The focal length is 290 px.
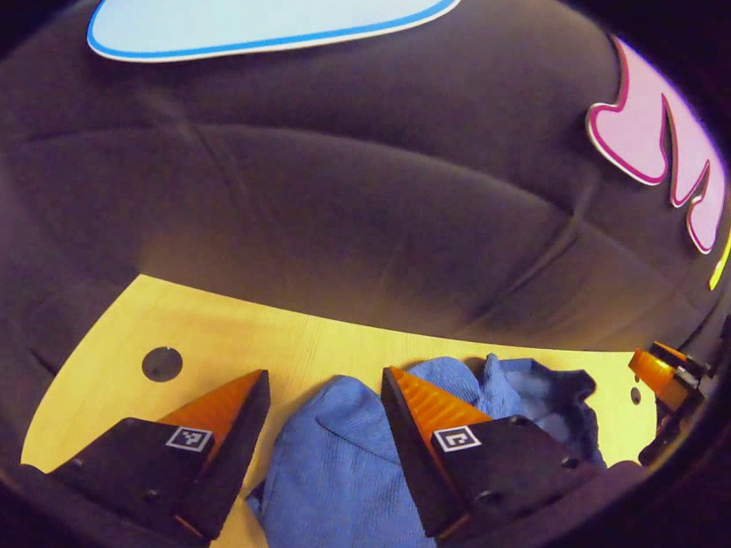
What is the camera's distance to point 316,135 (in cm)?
15.6

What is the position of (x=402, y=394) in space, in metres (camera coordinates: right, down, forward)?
(0.020, 0.066, 0.124)

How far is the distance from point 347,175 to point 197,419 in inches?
7.20

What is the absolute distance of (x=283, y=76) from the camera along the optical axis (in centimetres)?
12.0

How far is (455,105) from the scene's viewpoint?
0.452 ft

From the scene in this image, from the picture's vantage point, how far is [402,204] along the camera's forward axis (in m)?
0.202

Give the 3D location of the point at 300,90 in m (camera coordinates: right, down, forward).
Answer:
(-0.033, -0.124, 0.129)

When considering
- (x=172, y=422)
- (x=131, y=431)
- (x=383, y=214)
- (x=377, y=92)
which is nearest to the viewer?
(x=131, y=431)

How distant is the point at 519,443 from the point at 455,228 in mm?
184

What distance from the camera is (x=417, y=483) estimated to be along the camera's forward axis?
7.6 cm

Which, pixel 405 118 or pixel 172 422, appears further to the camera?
pixel 405 118

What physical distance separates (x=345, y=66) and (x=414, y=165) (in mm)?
86

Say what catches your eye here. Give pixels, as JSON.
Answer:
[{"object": "pale wooden table", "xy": [324, 345]}]

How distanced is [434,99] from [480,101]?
3.0 centimetres

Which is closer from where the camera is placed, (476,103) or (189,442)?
(189,442)

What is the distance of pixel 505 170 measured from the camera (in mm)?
171

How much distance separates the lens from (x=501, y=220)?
207 millimetres

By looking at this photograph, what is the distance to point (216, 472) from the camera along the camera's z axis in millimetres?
56
